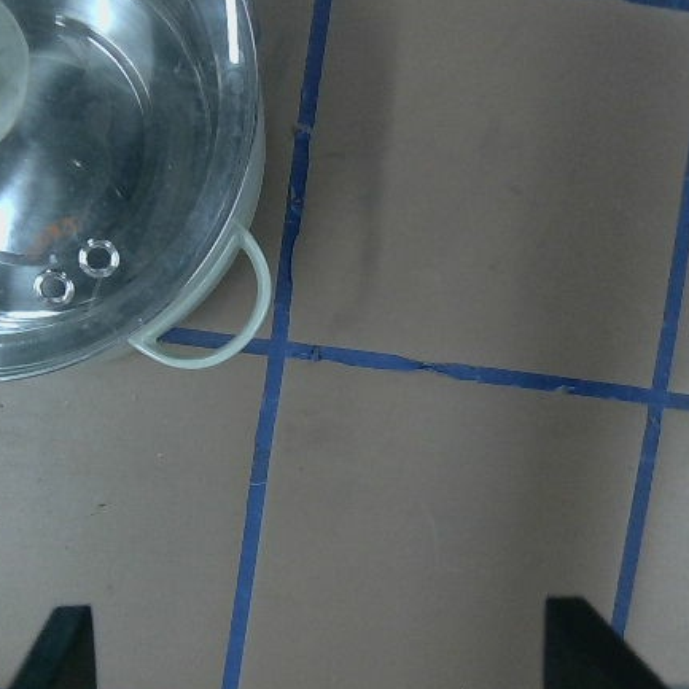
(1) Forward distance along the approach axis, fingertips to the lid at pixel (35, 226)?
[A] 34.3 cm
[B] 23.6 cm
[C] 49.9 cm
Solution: B
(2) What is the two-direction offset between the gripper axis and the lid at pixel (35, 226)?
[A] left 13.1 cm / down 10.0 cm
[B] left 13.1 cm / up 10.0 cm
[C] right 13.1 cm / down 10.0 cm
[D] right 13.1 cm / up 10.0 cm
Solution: B
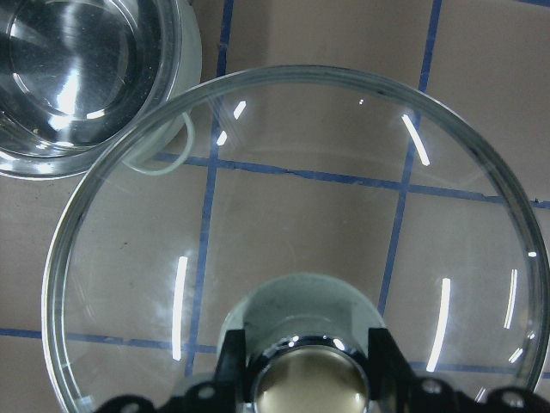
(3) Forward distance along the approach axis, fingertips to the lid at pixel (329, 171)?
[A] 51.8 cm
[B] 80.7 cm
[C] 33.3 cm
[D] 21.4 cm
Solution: C
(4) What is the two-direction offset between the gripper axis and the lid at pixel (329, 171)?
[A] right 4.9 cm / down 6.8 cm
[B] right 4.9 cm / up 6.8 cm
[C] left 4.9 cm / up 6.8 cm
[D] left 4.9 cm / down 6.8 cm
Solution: B
